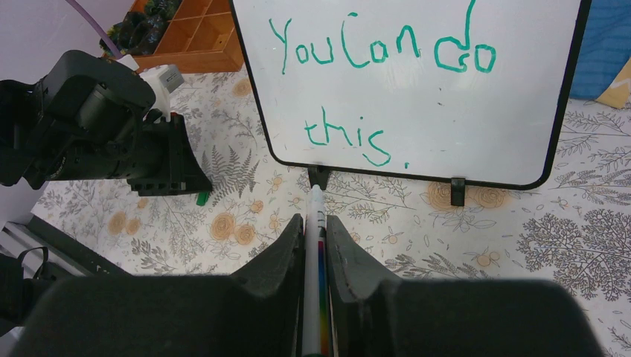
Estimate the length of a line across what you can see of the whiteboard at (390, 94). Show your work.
True size ≈ 29.2 cm
Edges: (255, 94), (568, 94)
Apparent size = 568 − 255 = 313 px
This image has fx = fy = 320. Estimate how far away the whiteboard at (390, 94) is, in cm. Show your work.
Distance = focal length × true size ÷ apparent size = 320 × 29.2 ÷ 313 = 29.9 cm
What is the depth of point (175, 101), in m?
0.588
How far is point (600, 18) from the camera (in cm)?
32.3
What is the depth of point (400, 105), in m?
0.299
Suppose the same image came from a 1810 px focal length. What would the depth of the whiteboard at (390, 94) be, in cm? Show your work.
Distance = focal length × true size ÷ apparent size = 1810 × 29.2 ÷ 313 = 168.9 cm
